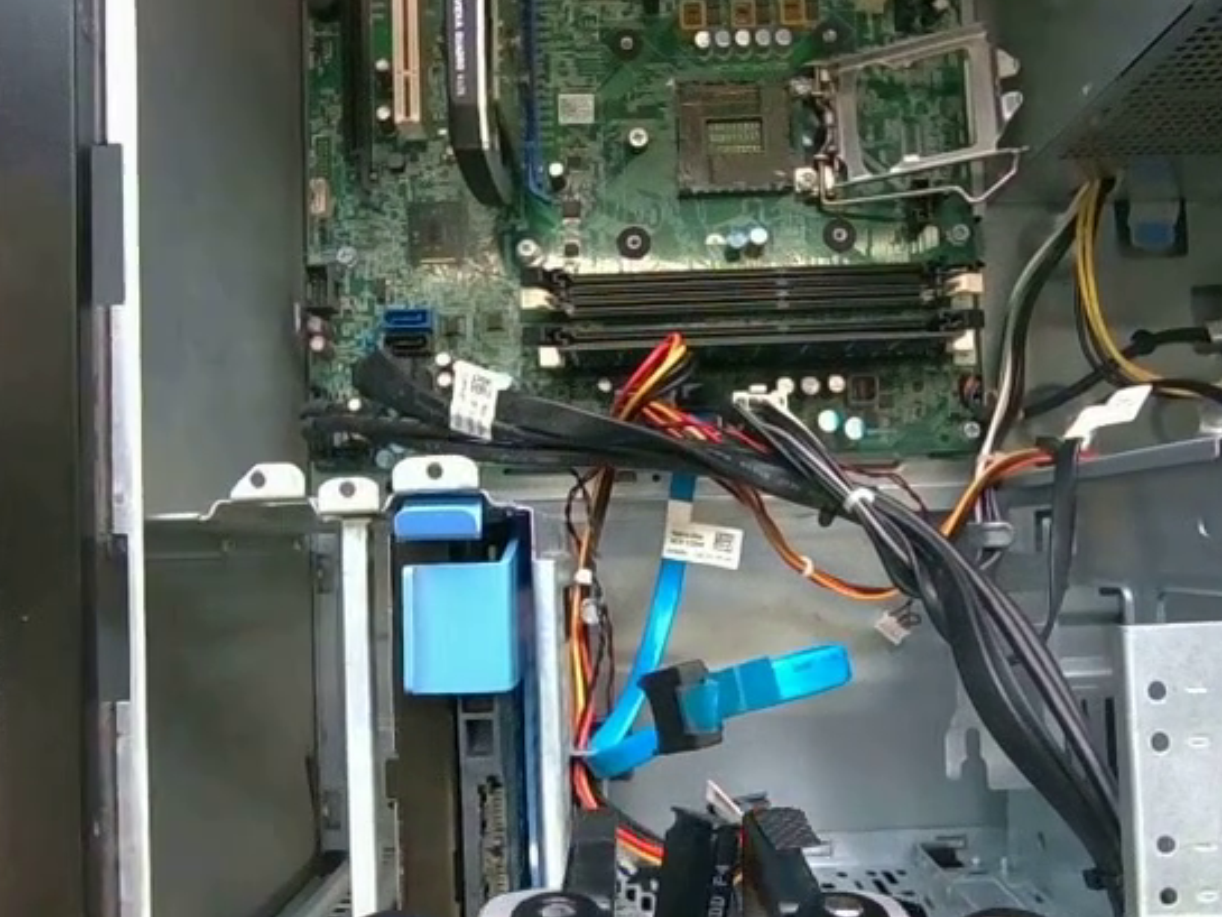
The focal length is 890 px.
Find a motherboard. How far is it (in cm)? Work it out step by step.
Position in the image: (579, 160)
Edges: (307, 201), (973, 210)
Apparent size = sqrt((973 - 307)**2 + (210 - 201)**2) = 666 px
Physical size ~ 24.2 cm
Depth = focal length * physical size / apparent size = 890 * 24.2 / 666 = 32.3 cm
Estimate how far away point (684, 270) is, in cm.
31.5
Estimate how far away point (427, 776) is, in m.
0.183
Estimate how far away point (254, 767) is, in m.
0.268
